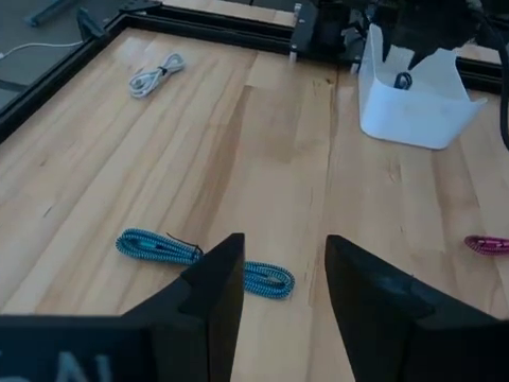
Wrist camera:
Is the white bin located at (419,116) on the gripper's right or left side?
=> From what I can see, right.
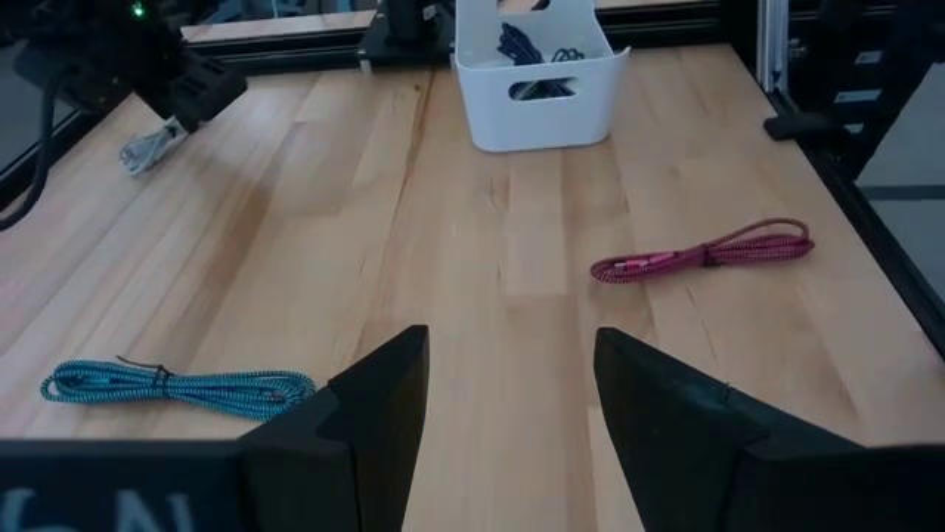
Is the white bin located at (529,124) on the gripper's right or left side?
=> From what I can see, right.
